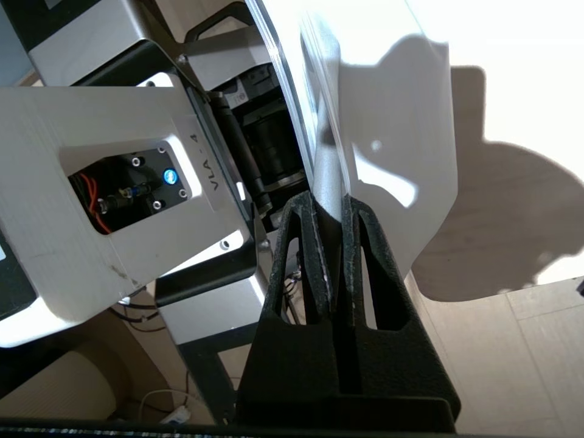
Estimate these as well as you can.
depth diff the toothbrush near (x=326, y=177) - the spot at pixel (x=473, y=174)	-11.6 centimetres
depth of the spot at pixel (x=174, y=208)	32.9 centimetres
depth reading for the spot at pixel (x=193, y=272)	45.5 centimetres
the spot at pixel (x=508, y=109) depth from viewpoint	22.5 centimetres
